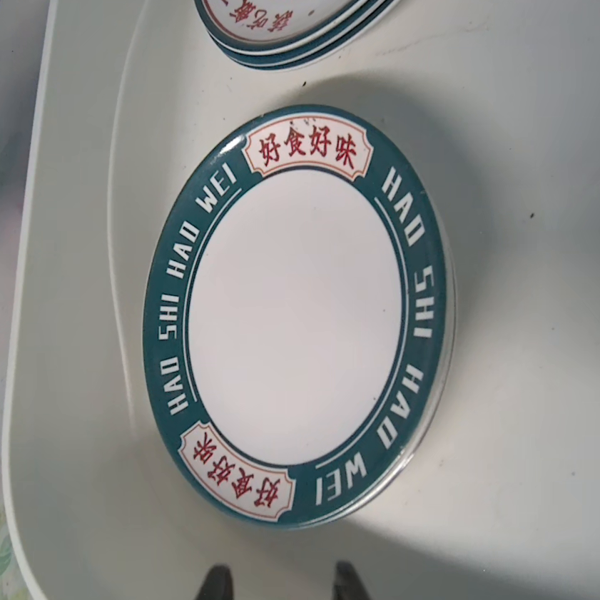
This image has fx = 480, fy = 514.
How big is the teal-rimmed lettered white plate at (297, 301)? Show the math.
Real size ≈ 17.4 cm
Edges: (297, 106), (297, 526)
Size in pixels = 526 - 106 = 420 px
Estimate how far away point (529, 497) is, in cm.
17.3
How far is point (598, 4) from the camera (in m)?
0.173
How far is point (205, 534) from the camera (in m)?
0.261
